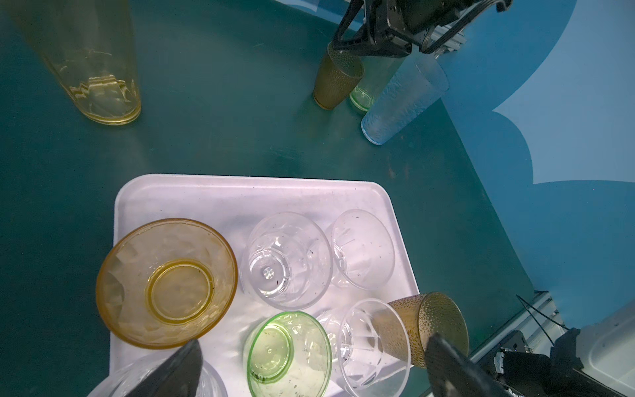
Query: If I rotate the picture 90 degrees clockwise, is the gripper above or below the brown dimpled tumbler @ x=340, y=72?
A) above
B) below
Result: A
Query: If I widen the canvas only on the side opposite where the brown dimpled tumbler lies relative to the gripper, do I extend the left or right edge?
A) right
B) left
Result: B
